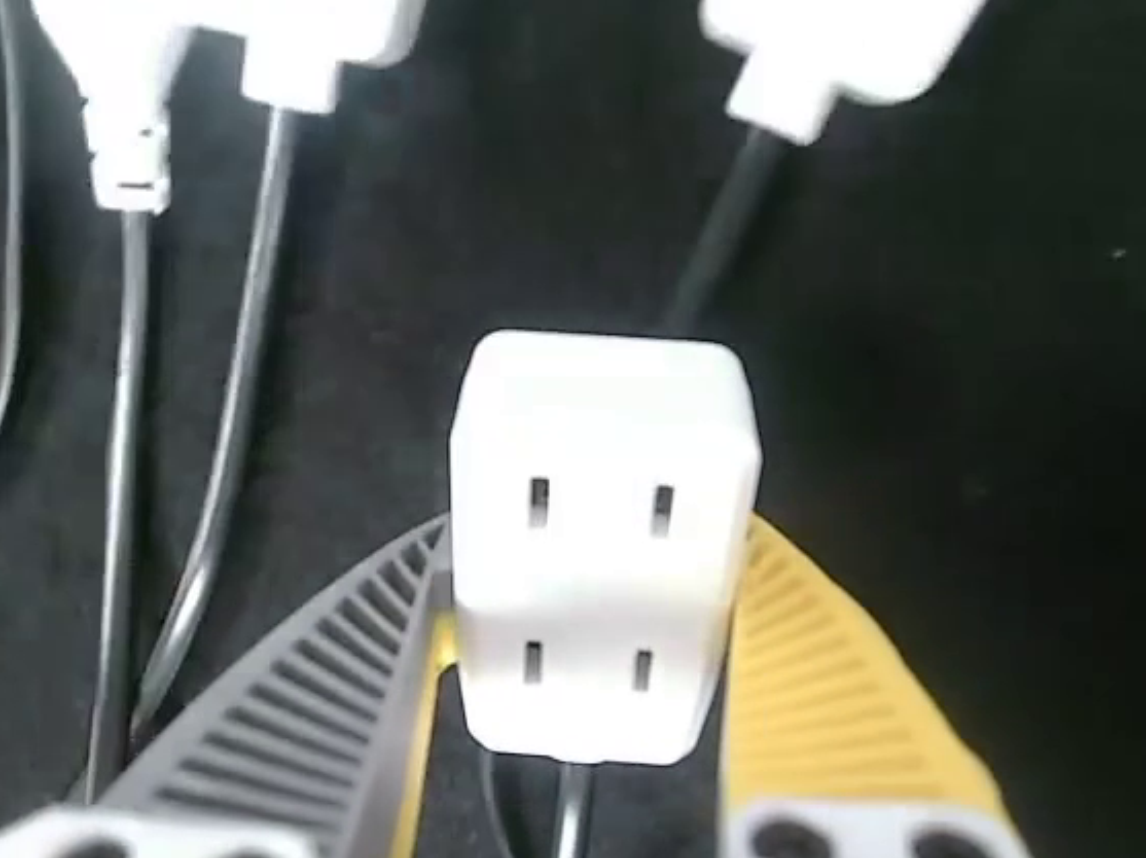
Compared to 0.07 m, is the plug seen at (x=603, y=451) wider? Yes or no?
No
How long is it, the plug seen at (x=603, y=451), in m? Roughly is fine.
0.06 m
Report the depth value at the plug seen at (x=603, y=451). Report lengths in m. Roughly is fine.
0.10 m
